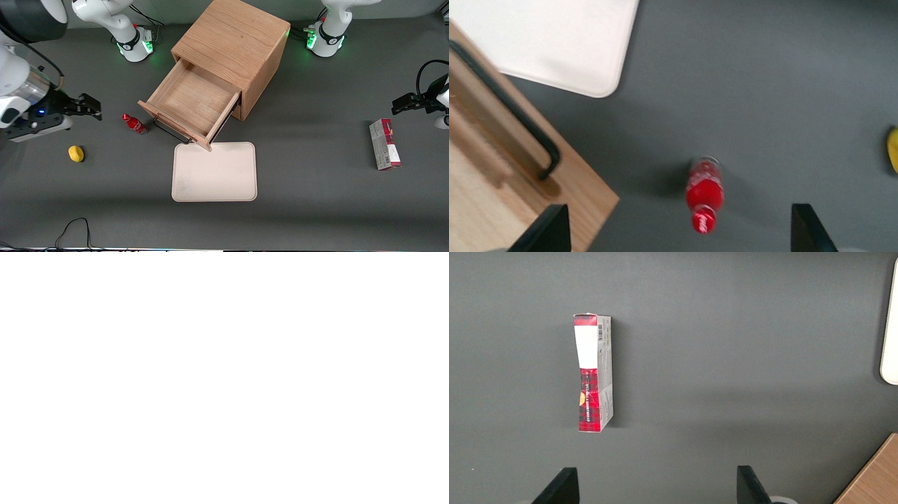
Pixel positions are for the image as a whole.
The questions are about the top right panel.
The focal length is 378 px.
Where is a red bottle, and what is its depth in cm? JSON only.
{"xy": [704, 193], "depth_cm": 50.3}
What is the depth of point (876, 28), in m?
0.607
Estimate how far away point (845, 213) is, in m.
0.643
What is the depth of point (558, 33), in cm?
61.5
